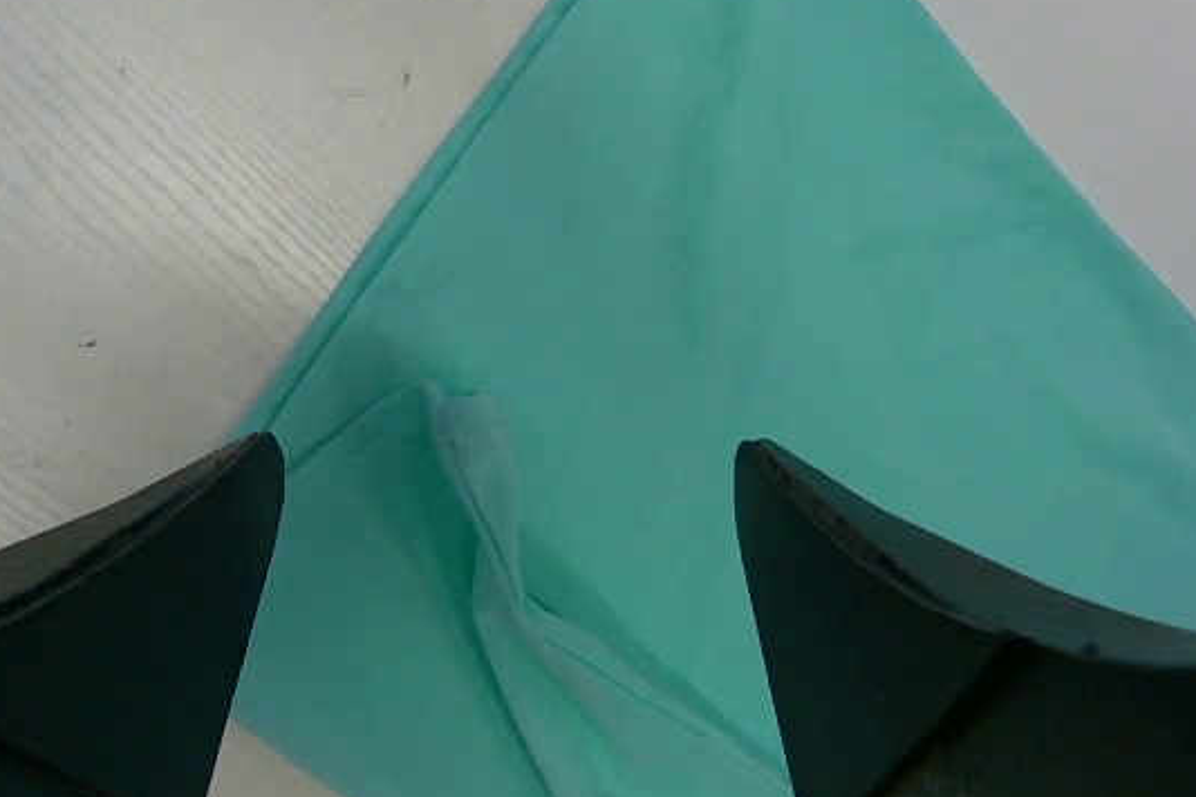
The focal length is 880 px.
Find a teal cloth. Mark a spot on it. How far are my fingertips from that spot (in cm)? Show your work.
Where the fingertips would meet: at (510, 454), depth ≈ 14.9 cm
Teal cloth: at (735, 209), depth ≈ 29.0 cm
Ahead = object depth - fingertip depth = 29.0 - 14.9 = 14.1 cm
Right of the fingertips ≈ 7.0 cm
Down from the fingertips ≈ -6.4 cm
Distance = sqrt(ahead^2 + right^2 + down^2) = sqrt(14.1^2 + 7.0^2 + (-6.4)^2) = 17.0 cm
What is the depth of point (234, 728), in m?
0.245
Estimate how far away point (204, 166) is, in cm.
23.1
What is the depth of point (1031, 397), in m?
0.345
